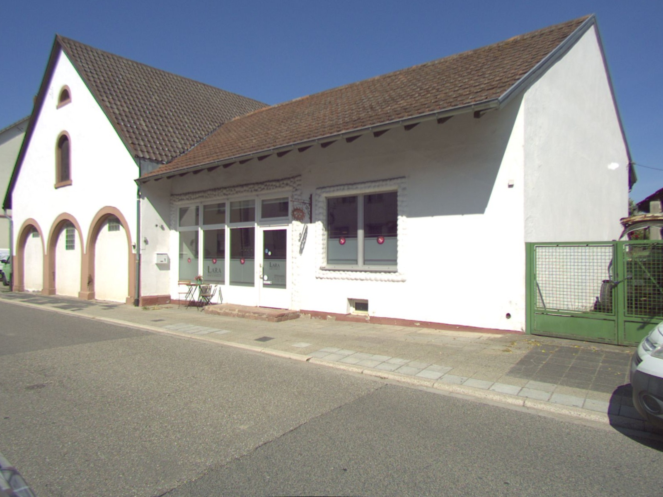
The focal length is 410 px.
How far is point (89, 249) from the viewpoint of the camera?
48.4 ft

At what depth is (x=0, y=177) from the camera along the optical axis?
29.4 meters

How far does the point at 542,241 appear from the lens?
788 centimetres

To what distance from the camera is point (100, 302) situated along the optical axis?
14.3m

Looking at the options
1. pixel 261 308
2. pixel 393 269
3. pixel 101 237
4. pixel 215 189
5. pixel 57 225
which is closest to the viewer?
pixel 393 269

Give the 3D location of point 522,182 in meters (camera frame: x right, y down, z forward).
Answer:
(3.39, -1.13, 7.46)

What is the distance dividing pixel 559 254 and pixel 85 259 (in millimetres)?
15047

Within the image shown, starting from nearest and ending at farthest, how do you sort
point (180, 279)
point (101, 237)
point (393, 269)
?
1. point (393, 269)
2. point (180, 279)
3. point (101, 237)

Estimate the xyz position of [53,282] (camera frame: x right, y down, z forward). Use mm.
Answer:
(-11492, 1372, 16676)

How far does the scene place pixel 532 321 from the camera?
7341mm

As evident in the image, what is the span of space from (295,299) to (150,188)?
20.8ft

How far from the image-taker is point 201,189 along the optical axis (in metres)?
12.5

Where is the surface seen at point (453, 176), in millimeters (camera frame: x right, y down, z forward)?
(2367, -1374, 8157)

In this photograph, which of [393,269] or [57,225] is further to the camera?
[57,225]

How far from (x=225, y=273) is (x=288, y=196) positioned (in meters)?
3.01

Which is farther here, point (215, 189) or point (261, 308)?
point (215, 189)

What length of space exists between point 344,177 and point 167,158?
6.99 meters

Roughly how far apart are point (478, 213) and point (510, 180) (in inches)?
31.0

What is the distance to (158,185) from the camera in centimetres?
1317

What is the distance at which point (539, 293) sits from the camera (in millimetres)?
7320

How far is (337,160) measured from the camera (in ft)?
31.8

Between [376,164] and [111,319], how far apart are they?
7534 millimetres

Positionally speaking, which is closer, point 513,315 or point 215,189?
point 513,315
